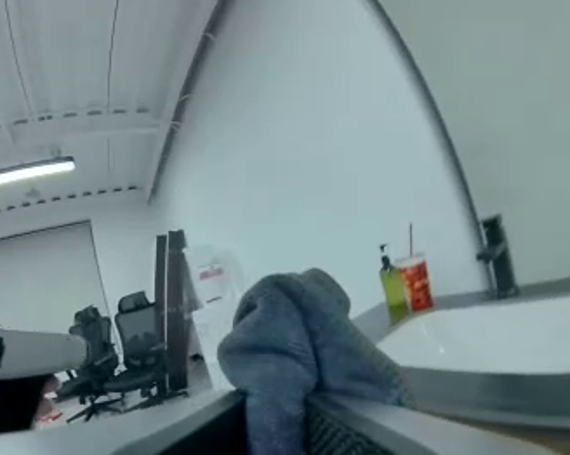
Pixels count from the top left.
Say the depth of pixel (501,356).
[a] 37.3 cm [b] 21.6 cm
[a]

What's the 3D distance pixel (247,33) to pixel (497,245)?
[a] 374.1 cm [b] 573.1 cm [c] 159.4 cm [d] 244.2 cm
[c]

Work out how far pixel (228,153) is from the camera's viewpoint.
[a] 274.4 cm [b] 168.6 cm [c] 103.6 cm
[b]

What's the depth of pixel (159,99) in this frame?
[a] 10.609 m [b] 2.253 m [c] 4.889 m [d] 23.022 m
[b]

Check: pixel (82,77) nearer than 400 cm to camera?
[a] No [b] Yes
[b]

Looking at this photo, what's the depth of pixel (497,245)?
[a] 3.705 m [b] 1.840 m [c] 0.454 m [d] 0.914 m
[c]

